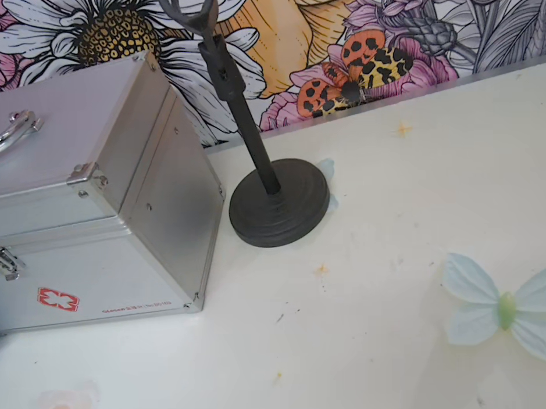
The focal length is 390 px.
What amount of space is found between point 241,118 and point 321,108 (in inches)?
8.31

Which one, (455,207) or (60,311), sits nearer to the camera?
(455,207)

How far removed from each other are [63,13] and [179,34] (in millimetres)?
119

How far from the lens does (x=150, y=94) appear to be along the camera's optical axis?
363 mm

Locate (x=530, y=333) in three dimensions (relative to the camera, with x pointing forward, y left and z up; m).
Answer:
(0.262, -0.193, -0.090)

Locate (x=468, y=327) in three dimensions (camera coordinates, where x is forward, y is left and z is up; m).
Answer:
(0.282, -0.154, -0.090)

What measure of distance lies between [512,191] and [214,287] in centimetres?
30.2

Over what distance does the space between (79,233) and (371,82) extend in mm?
386

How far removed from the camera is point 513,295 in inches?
11.29

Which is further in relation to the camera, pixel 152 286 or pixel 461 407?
pixel 152 286

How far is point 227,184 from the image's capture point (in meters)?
0.498

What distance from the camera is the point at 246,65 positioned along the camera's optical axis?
1.695ft

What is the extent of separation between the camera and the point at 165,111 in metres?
0.379

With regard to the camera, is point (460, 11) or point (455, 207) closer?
point (455, 207)

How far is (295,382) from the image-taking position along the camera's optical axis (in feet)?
0.981

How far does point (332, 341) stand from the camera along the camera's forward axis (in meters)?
0.312

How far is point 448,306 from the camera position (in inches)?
11.77

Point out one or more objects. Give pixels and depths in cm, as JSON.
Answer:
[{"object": "red cross emblem", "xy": [58, 298], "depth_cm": 38.2}]
